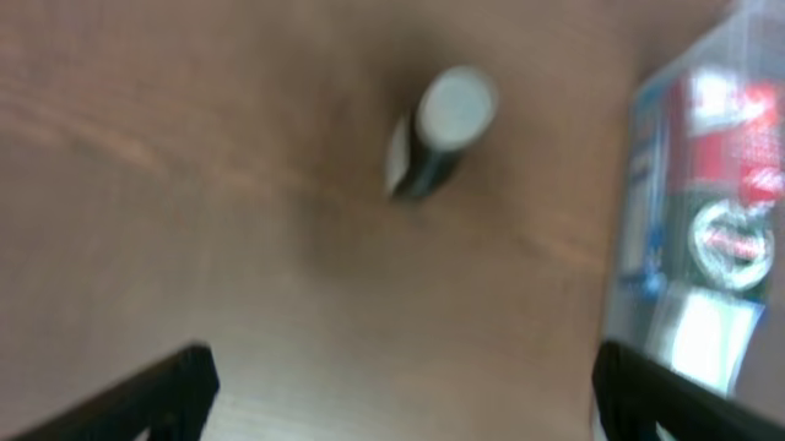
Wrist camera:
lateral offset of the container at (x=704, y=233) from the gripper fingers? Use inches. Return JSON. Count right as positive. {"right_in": 8}
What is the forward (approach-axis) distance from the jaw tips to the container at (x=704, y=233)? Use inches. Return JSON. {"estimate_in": 6}
